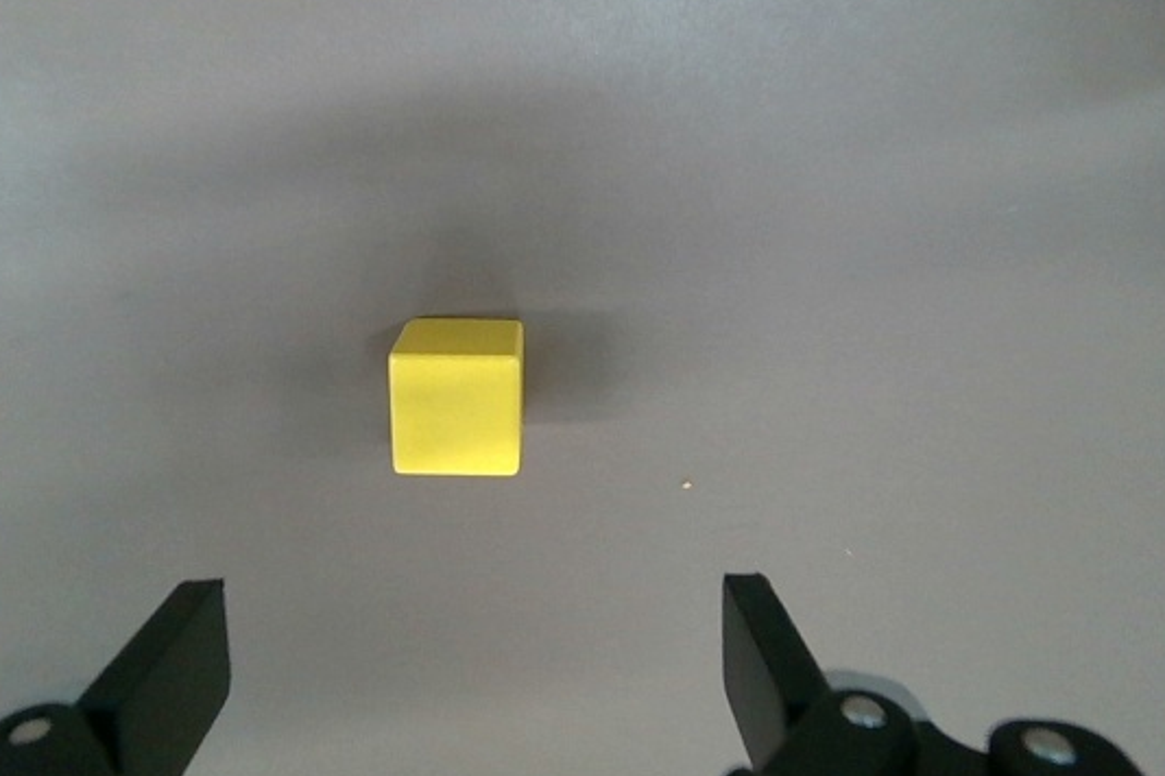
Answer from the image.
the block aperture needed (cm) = 5.0
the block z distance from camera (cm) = 31.9
